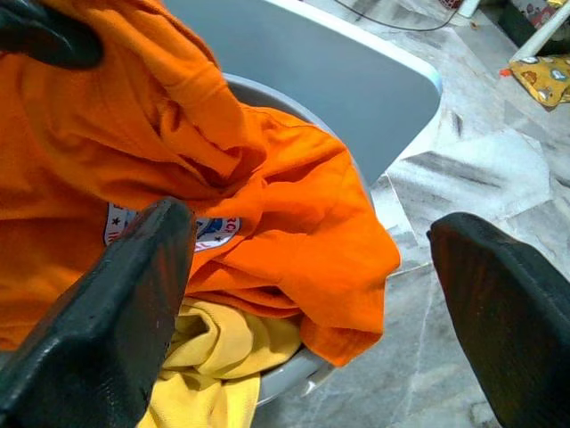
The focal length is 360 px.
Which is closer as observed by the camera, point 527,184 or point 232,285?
point 232,285

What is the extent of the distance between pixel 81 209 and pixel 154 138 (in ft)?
0.220

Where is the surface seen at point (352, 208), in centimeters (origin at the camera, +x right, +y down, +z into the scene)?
(5.0, -0.3, 26.5)

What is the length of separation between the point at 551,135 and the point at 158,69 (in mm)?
1649

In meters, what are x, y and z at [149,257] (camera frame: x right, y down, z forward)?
(-0.026, 0.009, 0.069)

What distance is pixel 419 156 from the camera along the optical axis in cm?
118.8

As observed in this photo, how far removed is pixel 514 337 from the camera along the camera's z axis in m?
0.069

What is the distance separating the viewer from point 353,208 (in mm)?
265

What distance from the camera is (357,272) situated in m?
0.234

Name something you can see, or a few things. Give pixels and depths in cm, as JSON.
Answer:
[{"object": "grey basin", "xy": [294, 374], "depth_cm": 25.1}]

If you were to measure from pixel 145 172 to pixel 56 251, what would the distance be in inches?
2.62

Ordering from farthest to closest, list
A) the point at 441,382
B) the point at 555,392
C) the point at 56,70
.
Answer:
the point at 441,382
the point at 56,70
the point at 555,392

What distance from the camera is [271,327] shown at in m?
0.248

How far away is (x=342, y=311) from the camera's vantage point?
231mm

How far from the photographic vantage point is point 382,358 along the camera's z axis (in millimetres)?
838

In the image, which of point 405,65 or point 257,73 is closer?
point 405,65

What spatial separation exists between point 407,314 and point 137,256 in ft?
3.082

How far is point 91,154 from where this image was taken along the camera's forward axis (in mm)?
197
